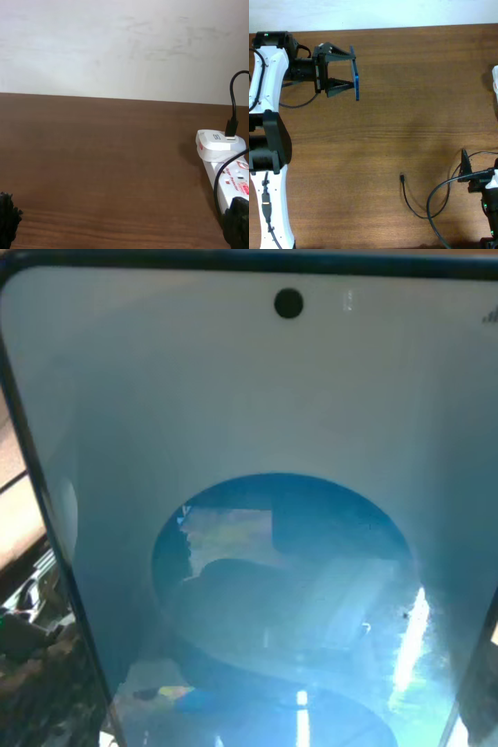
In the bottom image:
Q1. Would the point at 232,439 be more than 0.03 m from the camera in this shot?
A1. Yes.

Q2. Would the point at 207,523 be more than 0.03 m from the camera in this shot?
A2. Yes.

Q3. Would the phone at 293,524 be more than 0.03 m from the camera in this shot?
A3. Yes.

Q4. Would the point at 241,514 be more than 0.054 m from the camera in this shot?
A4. Yes.

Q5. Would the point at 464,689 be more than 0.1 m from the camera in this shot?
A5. No.

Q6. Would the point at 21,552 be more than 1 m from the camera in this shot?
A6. No.

